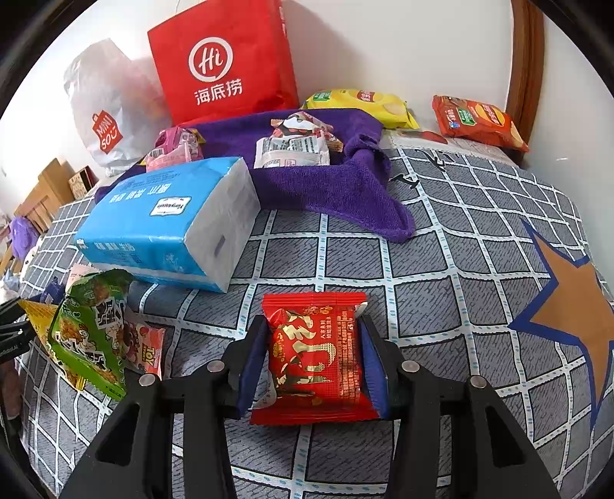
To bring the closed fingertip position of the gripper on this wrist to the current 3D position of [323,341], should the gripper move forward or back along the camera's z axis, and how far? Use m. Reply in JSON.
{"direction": "back", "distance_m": 0.026}

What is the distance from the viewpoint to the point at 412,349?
108 mm

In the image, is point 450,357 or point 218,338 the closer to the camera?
point 450,357

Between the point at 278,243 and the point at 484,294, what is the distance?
0.145 m

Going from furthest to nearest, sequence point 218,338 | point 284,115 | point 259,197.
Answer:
point 284,115
point 259,197
point 218,338

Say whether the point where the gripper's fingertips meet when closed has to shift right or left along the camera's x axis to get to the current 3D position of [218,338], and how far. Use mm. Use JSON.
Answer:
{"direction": "left", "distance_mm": 54}

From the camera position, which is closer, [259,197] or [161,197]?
[161,197]

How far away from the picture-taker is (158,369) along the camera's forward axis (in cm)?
10.2

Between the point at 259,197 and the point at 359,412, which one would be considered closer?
the point at 359,412

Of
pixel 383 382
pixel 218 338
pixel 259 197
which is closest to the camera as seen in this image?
pixel 383 382

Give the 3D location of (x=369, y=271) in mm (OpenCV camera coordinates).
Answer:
(36, 6, 144)

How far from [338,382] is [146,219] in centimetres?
13.8

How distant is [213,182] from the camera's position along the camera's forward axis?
0.421ft

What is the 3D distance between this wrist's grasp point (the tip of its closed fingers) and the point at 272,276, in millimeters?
43

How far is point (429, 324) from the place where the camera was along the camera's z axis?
0.114m

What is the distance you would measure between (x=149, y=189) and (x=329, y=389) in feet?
0.557

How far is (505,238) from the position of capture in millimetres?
146

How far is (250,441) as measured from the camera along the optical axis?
82 millimetres

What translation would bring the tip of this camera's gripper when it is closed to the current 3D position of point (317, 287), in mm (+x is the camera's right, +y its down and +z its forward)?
(2, -21, 11)

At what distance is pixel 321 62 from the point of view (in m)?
0.324

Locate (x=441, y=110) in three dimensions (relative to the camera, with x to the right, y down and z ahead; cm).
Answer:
(23.0, -26.7, 30.9)

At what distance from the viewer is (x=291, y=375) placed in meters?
0.097

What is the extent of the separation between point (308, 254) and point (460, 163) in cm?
21.7

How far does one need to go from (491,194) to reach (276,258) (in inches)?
8.76

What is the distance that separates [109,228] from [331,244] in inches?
6.36

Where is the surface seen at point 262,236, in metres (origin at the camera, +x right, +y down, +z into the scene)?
(-0.037, -0.018, 0.175)

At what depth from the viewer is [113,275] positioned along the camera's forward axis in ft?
0.344
